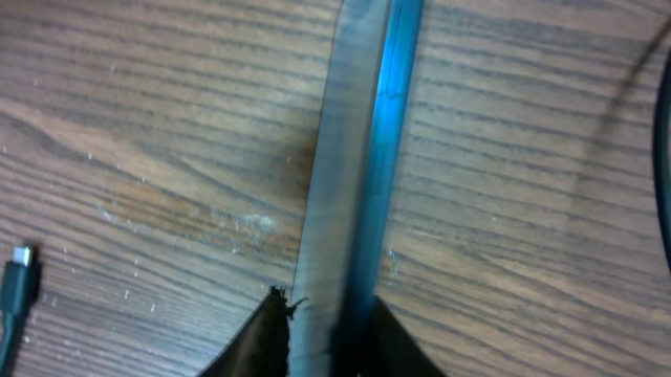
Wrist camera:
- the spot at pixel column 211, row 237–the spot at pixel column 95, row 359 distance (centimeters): 8
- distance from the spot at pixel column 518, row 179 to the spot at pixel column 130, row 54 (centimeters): 17
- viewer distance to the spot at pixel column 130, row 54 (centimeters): 14
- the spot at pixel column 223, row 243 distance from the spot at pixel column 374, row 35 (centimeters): 11
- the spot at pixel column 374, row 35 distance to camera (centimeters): 14
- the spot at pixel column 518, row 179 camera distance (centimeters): 15
